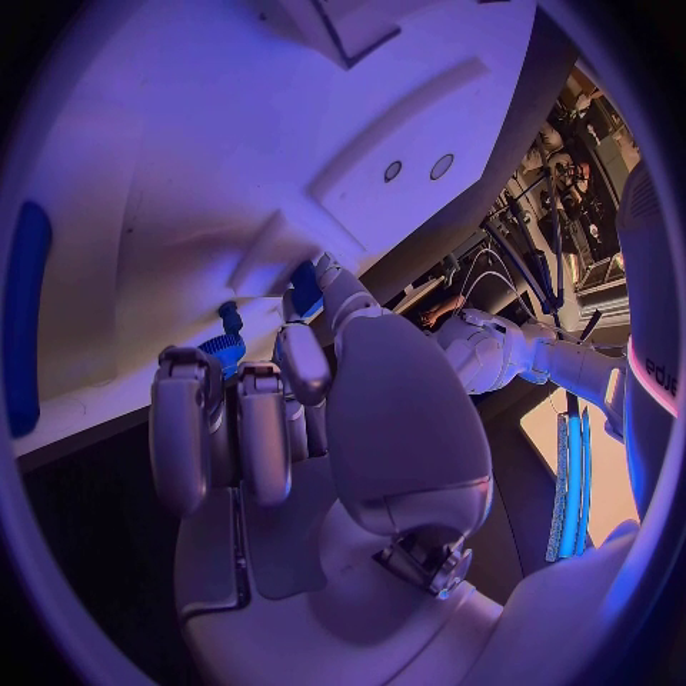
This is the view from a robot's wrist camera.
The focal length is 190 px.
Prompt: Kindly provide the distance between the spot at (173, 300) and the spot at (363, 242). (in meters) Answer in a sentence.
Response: A straight line from the spot at (173, 300) to the spot at (363, 242) would be 0.139 meters long.

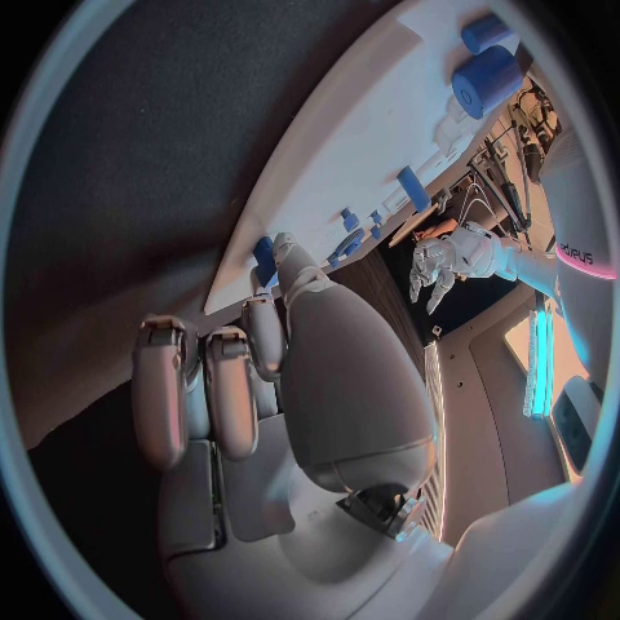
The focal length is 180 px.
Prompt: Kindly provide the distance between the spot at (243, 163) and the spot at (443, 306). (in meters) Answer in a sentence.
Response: A straight line from the spot at (243, 163) to the spot at (443, 306) would be 3.180 meters long.

